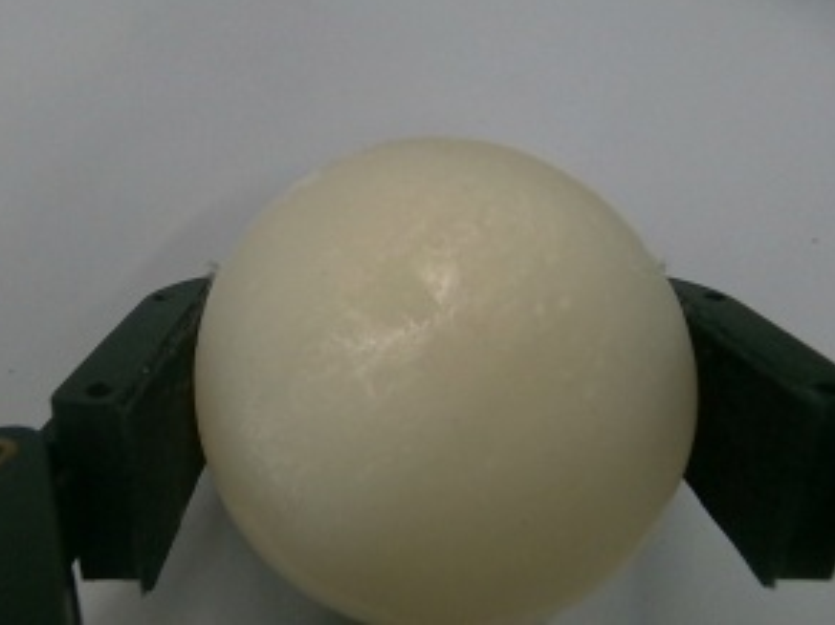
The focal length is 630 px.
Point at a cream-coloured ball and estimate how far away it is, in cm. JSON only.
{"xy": [446, 399], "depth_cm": 6.7}
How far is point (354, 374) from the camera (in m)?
0.068
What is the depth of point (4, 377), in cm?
11.1
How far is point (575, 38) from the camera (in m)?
0.141
